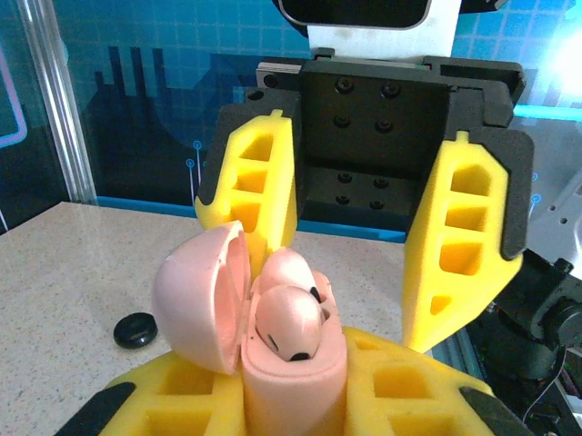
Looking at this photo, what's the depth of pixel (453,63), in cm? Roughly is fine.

12 centimetres

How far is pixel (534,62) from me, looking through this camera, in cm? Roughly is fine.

53 centimetres

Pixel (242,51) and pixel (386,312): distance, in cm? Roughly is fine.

48 centimetres

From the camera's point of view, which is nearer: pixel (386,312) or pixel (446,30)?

pixel (446,30)

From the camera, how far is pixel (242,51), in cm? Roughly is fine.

60 centimetres

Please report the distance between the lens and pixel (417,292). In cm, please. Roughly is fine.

9 centimetres

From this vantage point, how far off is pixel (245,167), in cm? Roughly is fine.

11 centimetres

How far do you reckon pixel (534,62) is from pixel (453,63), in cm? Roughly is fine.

54 centimetres

